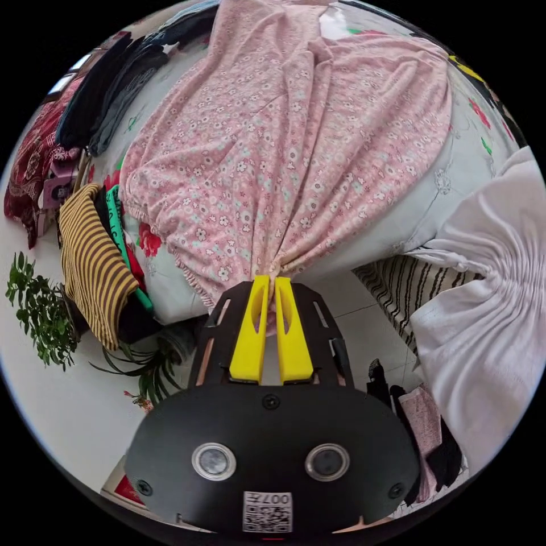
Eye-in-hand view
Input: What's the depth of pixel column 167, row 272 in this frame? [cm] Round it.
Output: 31
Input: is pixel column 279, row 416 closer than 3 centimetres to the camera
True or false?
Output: false
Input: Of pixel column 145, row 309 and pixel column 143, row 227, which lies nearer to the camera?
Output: pixel column 143, row 227
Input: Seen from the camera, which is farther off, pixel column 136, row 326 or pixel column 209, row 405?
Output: pixel column 136, row 326
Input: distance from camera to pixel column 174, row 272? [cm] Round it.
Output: 30
